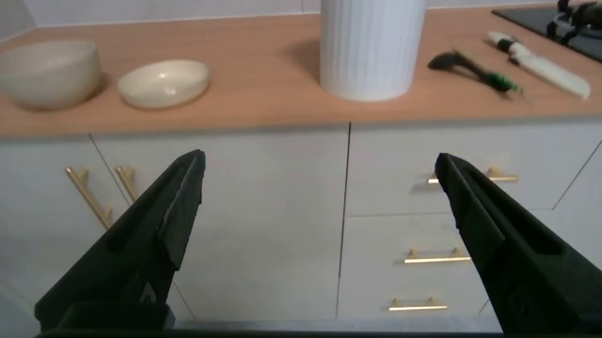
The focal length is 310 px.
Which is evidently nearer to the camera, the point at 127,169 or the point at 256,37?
the point at 127,169

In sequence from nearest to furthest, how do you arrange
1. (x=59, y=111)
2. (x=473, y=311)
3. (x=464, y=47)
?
(x=59, y=111) → (x=464, y=47) → (x=473, y=311)

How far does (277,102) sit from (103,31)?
1.977ft

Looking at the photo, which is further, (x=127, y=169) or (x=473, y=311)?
(x=473, y=311)

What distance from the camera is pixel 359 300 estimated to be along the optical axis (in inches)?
28.21

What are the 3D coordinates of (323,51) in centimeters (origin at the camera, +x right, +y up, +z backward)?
(3.1, 15.5, -40.5)

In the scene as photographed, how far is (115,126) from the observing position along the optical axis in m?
0.381

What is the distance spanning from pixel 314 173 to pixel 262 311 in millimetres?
466

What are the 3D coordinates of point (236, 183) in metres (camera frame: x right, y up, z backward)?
(-0.096, -0.023, -0.469)

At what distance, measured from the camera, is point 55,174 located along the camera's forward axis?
1.481ft

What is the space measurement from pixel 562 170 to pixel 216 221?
55.3 cm

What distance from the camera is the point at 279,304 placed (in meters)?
0.729

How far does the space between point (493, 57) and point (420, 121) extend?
23.2 centimetres

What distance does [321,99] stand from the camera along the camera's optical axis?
395 millimetres

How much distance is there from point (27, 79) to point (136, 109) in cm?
11.8

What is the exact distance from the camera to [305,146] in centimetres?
42.5

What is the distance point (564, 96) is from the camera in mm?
400

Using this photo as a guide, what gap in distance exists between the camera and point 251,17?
31.25 inches

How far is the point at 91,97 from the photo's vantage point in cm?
43.2

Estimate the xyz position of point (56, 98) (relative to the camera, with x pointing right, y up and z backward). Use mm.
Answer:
(-315, 91, -395)

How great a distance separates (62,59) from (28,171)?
6.81 inches

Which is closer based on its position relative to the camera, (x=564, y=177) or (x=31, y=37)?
(x=564, y=177)

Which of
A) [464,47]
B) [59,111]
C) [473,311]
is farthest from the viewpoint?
[473,311]
